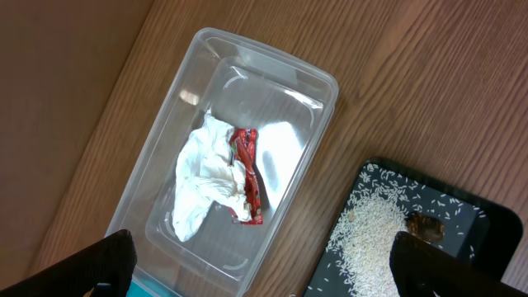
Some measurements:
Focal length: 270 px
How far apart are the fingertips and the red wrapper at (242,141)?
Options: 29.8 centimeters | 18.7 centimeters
29.8 centimeters
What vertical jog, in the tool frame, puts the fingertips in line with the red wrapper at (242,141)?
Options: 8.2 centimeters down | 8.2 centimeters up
8.2 centimeters down
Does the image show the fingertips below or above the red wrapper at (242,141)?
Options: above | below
below
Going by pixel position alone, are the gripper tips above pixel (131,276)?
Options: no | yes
yes
